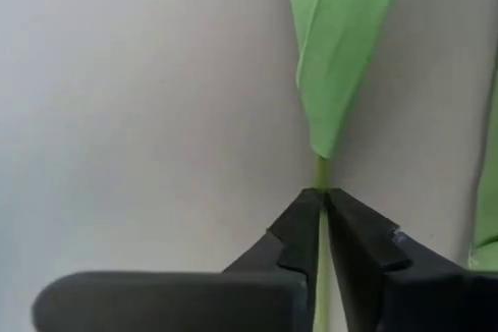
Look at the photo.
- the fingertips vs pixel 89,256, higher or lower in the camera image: higher
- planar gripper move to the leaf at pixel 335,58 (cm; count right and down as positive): +0.3, -4.8
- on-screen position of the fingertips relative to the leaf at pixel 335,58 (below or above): below
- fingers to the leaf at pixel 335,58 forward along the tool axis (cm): 0.5
